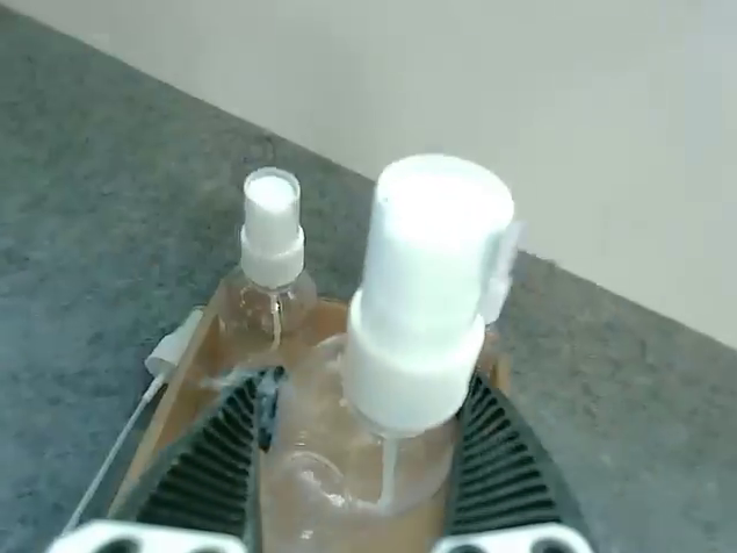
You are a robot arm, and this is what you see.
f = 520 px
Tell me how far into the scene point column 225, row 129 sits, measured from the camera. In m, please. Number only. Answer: 0.405
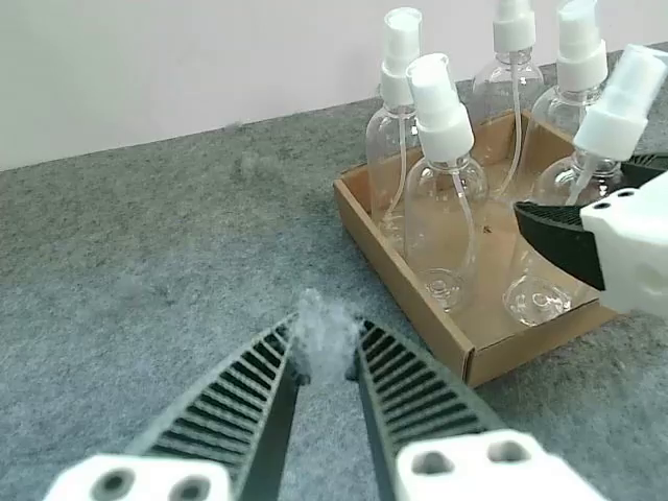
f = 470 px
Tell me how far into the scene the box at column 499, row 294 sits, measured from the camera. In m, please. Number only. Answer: 0.284
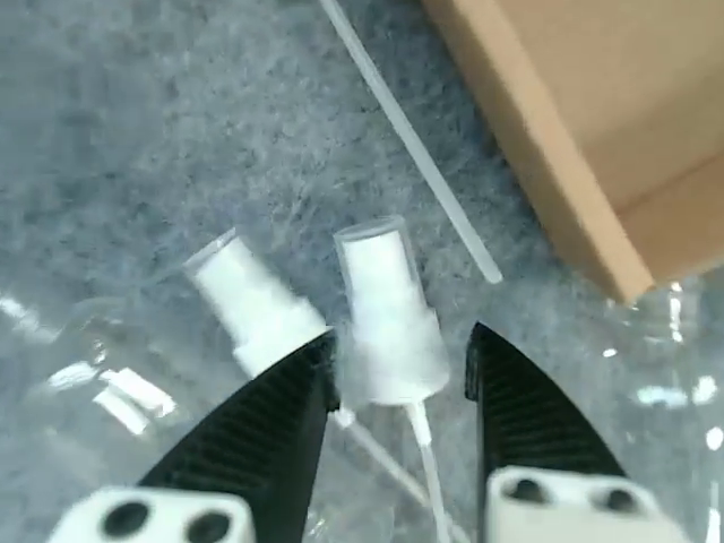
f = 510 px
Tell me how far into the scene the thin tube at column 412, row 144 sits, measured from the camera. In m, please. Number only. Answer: 0.124
